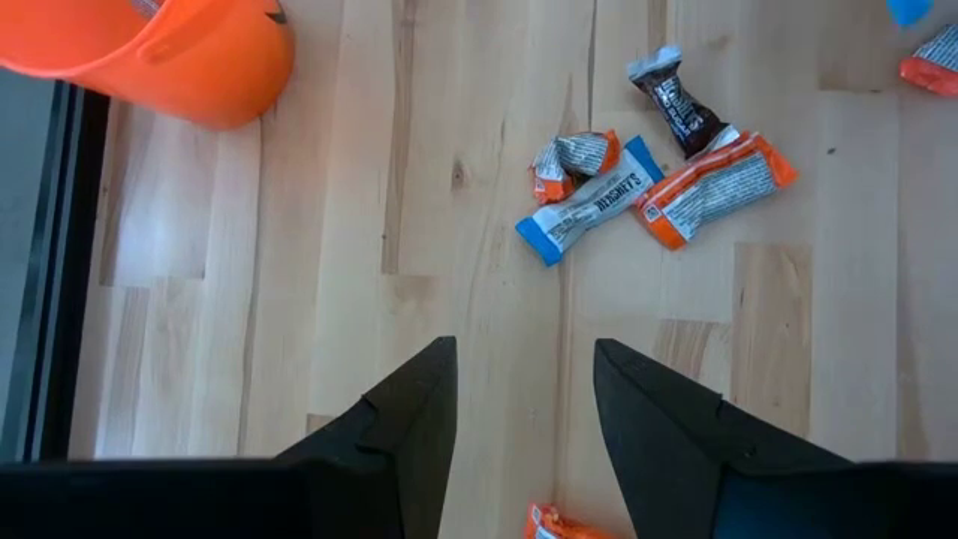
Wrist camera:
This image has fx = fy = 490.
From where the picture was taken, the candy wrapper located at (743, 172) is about 10.8 inches away.
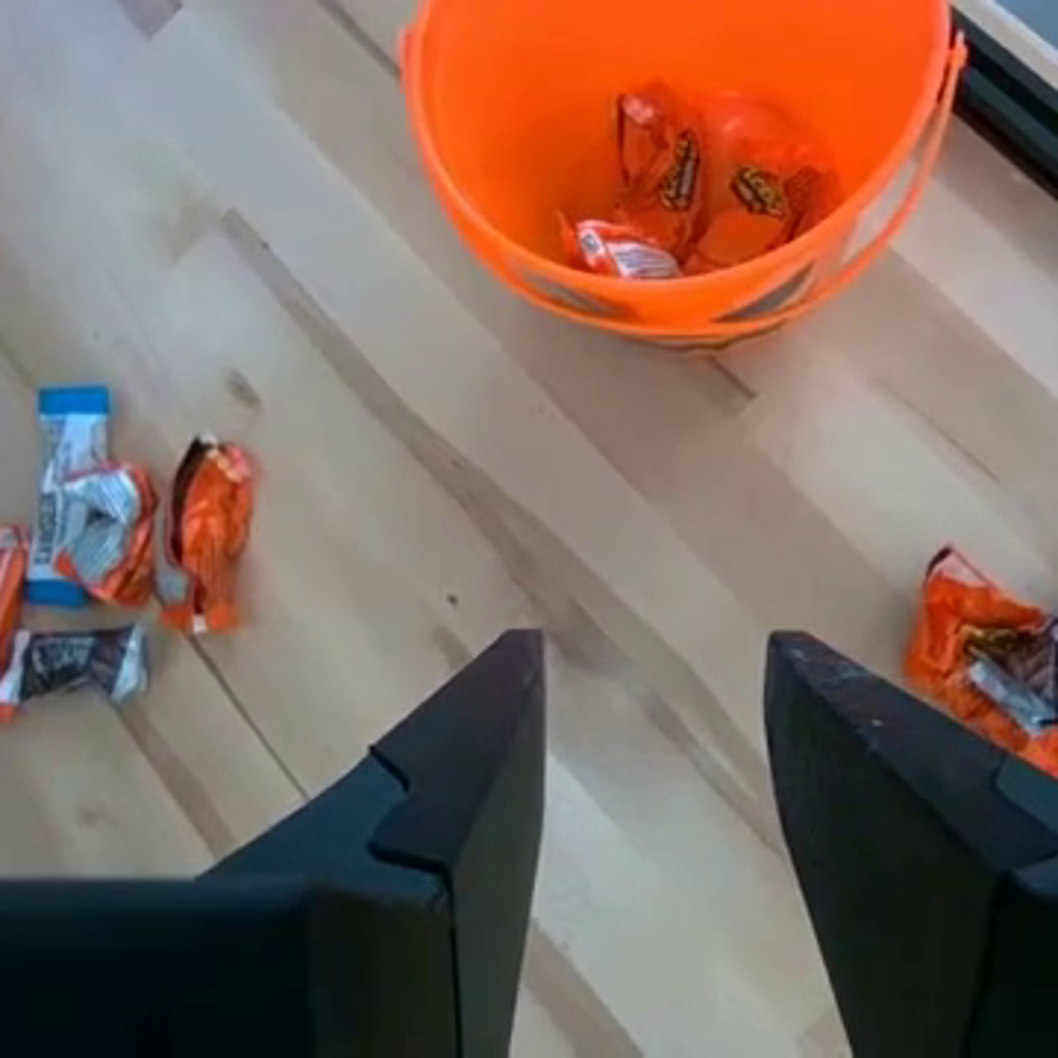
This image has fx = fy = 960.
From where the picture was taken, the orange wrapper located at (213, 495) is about 14.9 inches away.
